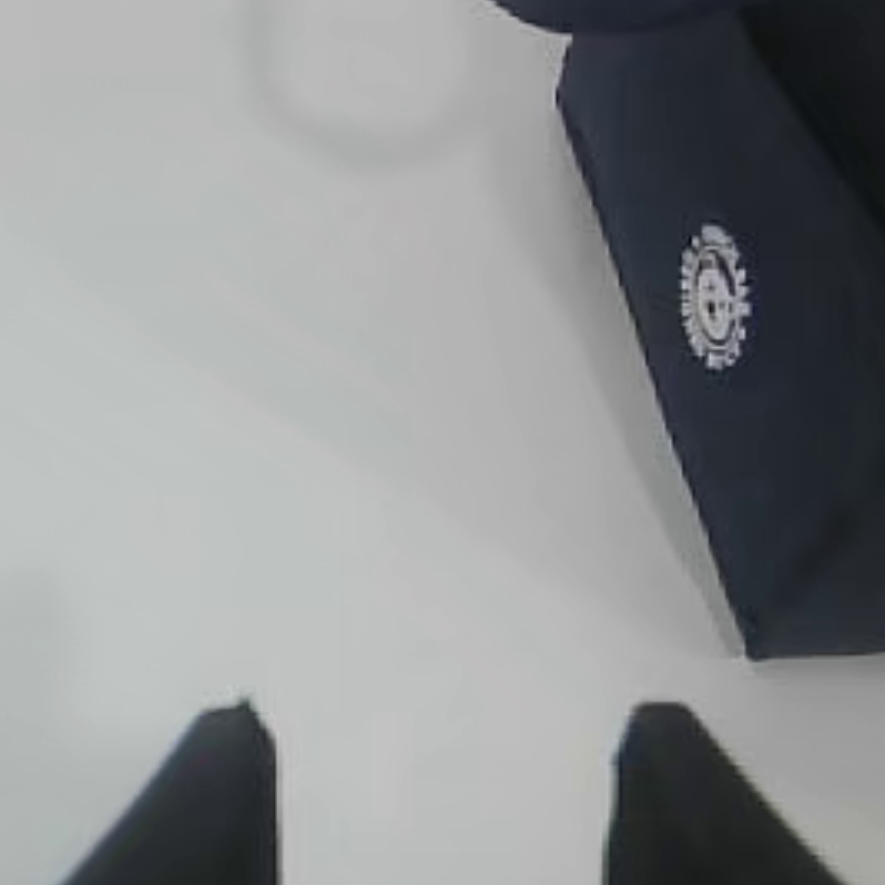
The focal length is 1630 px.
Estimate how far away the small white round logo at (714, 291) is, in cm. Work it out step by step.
True size ≈ 3.2 cm
Edges: (705, 228), (725, 366)
Apparent size = √((725 - 705)² + (366 - 228)²) = 139 px
Distance = focal length × true size / apparent size = 1630 × 3.2 / 139 = 37.5 cm
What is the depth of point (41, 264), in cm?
45.7
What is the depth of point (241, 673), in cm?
38.0
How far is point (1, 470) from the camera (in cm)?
41.4
